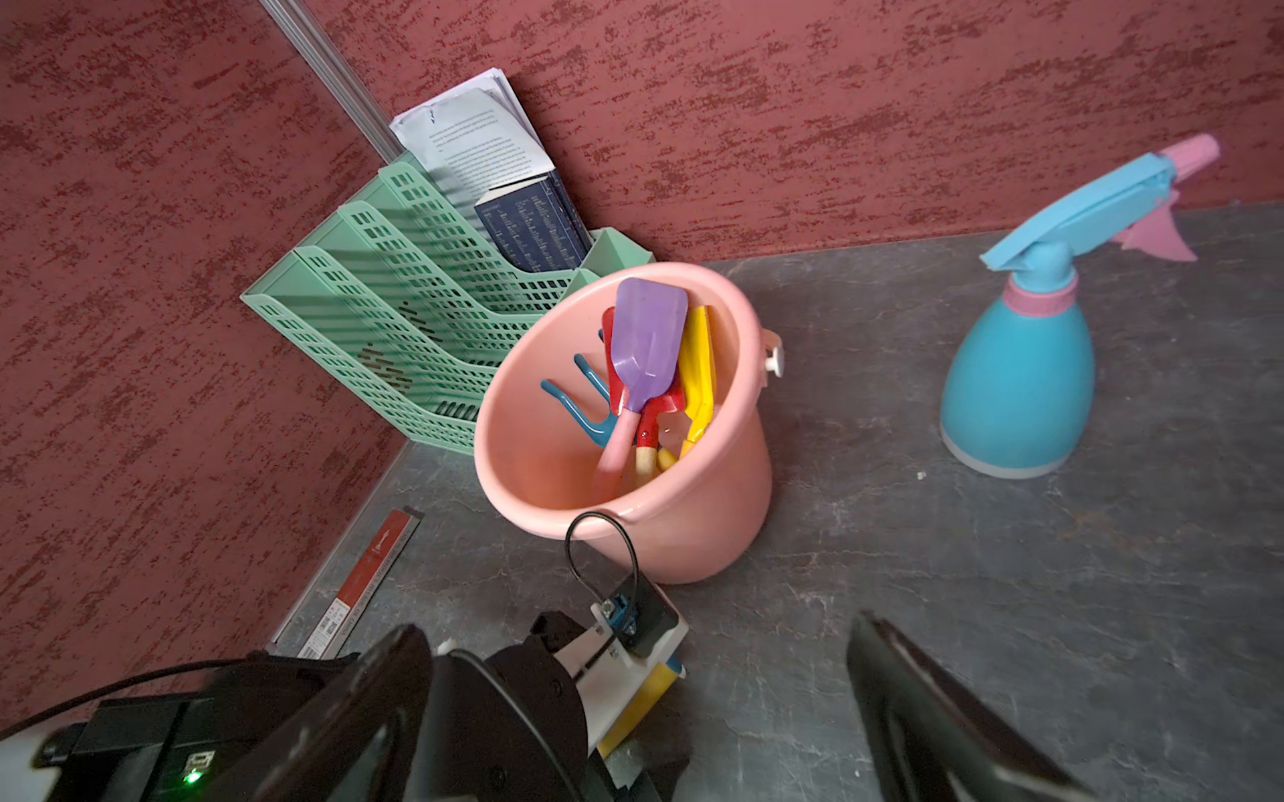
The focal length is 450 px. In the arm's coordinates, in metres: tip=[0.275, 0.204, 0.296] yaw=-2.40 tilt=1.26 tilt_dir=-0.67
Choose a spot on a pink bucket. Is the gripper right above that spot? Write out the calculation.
Pink bucket: pixel (695, 527)
Going straight down, the gripper lands at: (828, 784)
Offset right in the picture ≈ -0.038 m
Offset up in the picture ≈ 0.119 m
Picture right, in the arm's axes = (cos(yaw), sin(yaw)) = (cos(-2.40), sin(-2.40)) = (-0.737, -0.675)
Picture up, in the arm's axes = (-sin(yaw), cos(yaw)) = (0.675, -0.737)
Move = offset right × picture right + offset up × picture up = -0.038 × (-0.737, -0.675) + 0.119 × (0.675, -0.737) = (0.108, -0.062) m
Goal = tip + move = (0.275, 0.204) + (0.108, -0.062) = (0.383, 0.142) m
Length of the move = √(0.108² + (-0.062)²) = 0.125 m
Lined up (within 0.02 m)? 0.125 ≥ 0.02, so no
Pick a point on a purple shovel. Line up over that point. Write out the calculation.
Purple shovel: pixel (651, 339)
Going straight down, the gripper lands at: (828, 784)
Offset right in the picture ≈ -0.049 m
Offset up in the picture ≈ 0.259 m
Picture right, in the arm's axes = (cos(yaw), sin(yaw)) = (cos(-2.40), sin(-2.40)) = (-0.737, -0.675)
Picture up, in the arm's axes = (-sin(yaw), cos(yaw)) = (0.675, -0.737)
Move = offset right × picture right + offset up × picture up = -0.049 × (-0.737, -0.675) + 0.259 × (0.675, -0.737) = (0.211, -0.158) m
Goal = tip + move = (0.275, 0.204) + (0.211, -0.158) = (0.486, 0.046) m
Length of the move = √(0.211² + (-0.158)²) = 0.264 m
Lined up already (within 0.02 m)? 0.264 ≥ 0.02, so no
